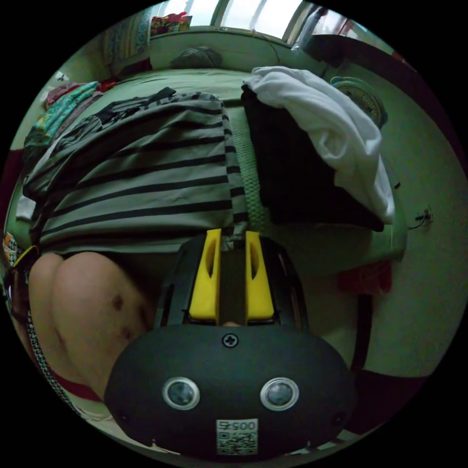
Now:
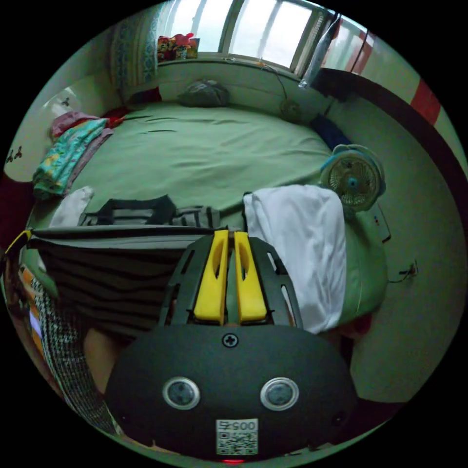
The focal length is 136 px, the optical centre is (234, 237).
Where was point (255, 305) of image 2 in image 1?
moved
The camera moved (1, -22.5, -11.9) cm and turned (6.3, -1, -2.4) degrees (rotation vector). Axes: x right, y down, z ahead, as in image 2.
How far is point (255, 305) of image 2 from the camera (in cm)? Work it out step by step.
Match in image 1: it moved, so can't triangulate
Estimated depth ≈ 6.5 cm
